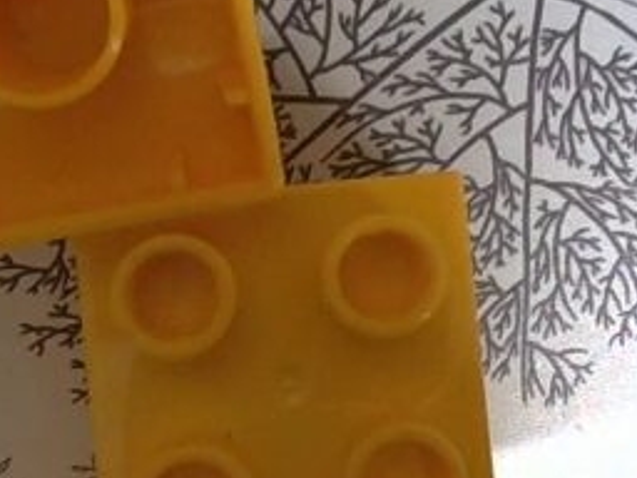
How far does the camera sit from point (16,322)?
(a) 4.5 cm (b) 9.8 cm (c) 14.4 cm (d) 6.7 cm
(b)
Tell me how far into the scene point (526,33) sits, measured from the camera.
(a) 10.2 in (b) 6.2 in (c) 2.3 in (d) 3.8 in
(d)
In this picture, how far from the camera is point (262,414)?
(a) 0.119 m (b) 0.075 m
(b)
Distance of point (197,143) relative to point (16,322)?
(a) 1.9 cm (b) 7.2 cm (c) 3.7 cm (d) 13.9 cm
(c)
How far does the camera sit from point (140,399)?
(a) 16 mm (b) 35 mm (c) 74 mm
(c)
